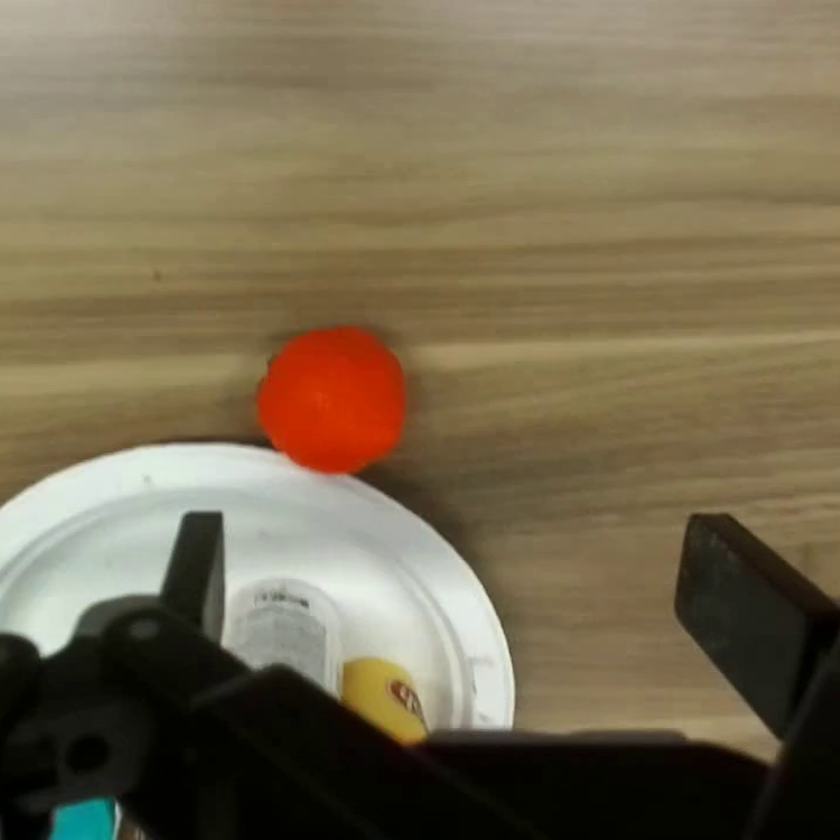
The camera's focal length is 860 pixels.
The orange plush toy @ x=333, y=399 has a width of 45 millimeters.
The white plate @ x=69, y=537 has a depth from the camera of 304 millimeters.
